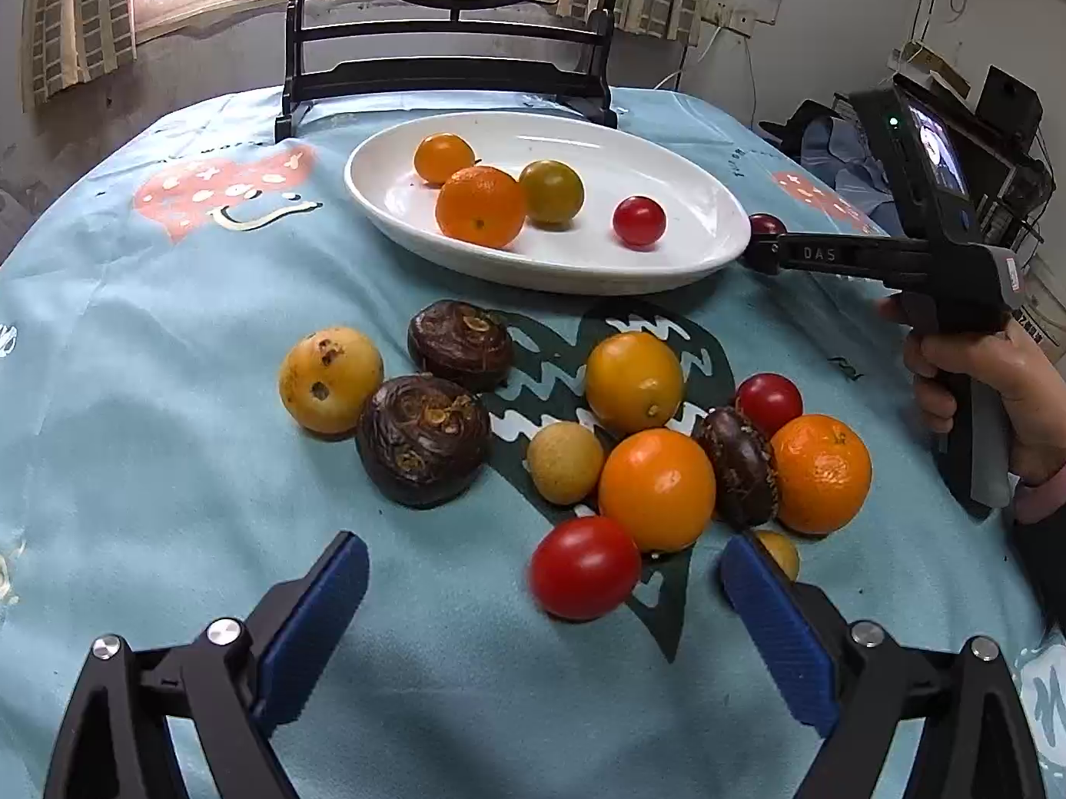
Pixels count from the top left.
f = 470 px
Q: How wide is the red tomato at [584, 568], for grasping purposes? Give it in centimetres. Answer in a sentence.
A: The real width of the red tomato at [584, 568] is roughly 3.1 centimetres.
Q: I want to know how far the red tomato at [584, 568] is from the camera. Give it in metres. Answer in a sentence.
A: The red tomato at [584, 568] is at a depth of 0.117 metres.
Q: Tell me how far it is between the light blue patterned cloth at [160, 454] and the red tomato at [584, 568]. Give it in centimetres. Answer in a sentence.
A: The distance of the light blue patterned cloth at [160, 454] from the red tomato at [584, 568] is about 15.8 centimetres.
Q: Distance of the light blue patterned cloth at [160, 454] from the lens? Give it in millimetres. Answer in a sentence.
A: The light blue patterned cloth at [160, 454] has a depth from the camera of 134 millimetres.
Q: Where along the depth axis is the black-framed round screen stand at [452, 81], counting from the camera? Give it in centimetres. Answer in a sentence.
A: The distance from the camera to the black-framed round screen stand at [452, 81] is 42.4 centimetres.
